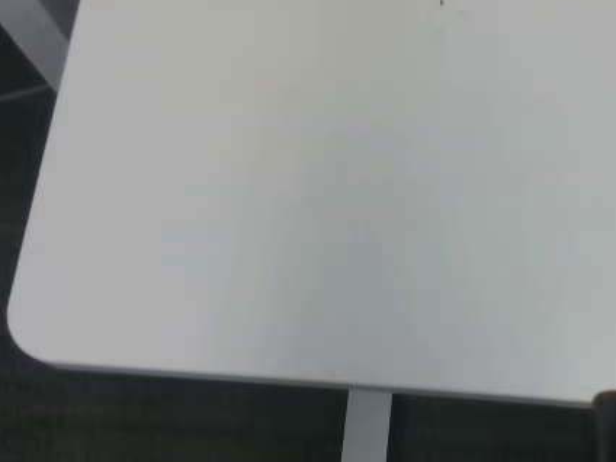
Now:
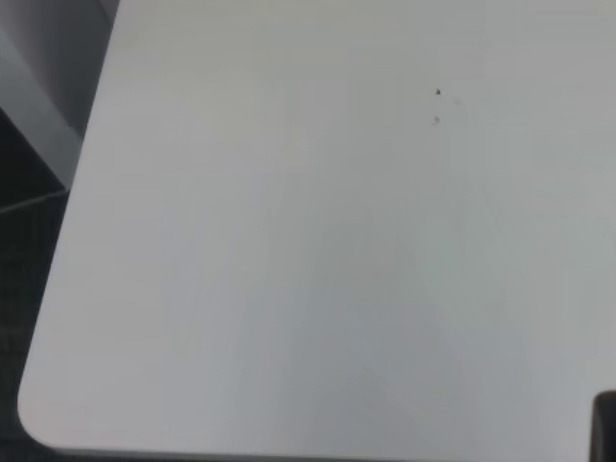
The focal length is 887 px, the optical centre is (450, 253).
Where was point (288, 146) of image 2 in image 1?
[283, 57]
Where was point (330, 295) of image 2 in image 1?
[324, 216]
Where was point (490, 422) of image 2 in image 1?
[483, 350]
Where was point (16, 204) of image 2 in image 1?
[6, 98]
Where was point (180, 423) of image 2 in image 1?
[170, 341]
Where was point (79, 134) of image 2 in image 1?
[65, 36]
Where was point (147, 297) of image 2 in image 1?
[136, 211]
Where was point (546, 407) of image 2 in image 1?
[541, 338]
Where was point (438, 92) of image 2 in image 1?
[441, 1]
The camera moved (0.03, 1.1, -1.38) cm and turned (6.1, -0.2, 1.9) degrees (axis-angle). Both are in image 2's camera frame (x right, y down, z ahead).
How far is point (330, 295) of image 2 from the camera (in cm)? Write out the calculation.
Match in image 1: (324, 216)
Lens distortion: small
Corrected for the turn = (324, 216) rotated by (-6.1, 0.2, -1.9) degrees = (327, 315)
Shift in y = 315 - 295 = 20 px
Pixels from centre = 315 - 253 = 62 px
Depth = (focal length * move down - pixels from centre * move ahead) / shift = (887 * 1.1 - 62 * (-1.38)) / 20 = (975.7 - (-85.56)) / 20 = 1061.26 / 20 = 53.1 cm
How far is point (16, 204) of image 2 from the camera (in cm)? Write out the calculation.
Match in image 1: (6, 98)
Lens distortion: too large to triangulate
Depth by eye ≈ 142.3 cm
